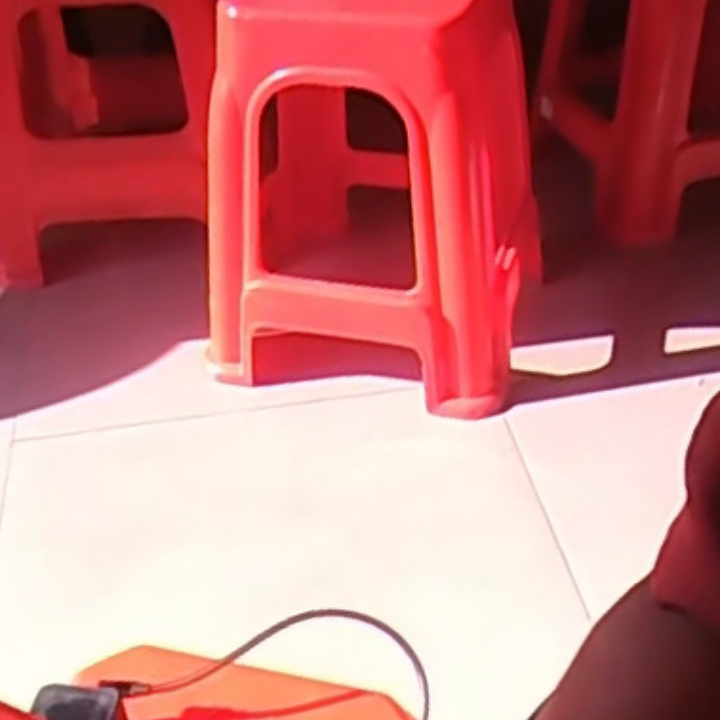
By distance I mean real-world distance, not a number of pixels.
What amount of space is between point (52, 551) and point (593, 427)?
0.658 m

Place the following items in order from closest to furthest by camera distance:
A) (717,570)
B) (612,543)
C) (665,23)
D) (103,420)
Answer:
1. (717,570)
2. (612,543)
3. (103,420)
4. (665,23)

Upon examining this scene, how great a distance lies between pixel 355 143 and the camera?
5.541 ft

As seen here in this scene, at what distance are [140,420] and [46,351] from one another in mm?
264

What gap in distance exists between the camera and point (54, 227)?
5.346 feet

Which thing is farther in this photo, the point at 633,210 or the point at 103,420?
the point at 633,210

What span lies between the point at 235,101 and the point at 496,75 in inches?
12.67

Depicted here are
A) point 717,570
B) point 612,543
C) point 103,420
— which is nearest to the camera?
point 717,570

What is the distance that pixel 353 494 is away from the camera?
1.307 metres

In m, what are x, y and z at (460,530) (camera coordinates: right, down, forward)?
(0.112, 0.191, 1.250)

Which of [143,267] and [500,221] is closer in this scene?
[500,221]

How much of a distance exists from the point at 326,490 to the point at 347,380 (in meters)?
0.192

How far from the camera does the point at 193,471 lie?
4.437 feet

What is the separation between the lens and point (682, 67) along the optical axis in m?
1.632

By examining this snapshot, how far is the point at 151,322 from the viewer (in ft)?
5.419

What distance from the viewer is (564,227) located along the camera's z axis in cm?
165.6

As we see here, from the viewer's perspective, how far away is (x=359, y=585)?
1208 mm

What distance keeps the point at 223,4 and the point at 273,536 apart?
0.607m

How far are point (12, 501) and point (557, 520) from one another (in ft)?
2.080

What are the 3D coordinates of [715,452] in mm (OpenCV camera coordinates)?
(118, 31, 370)

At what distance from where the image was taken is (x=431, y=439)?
1.367 metres

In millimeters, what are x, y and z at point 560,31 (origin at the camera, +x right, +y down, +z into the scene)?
(333, -544, 1844)
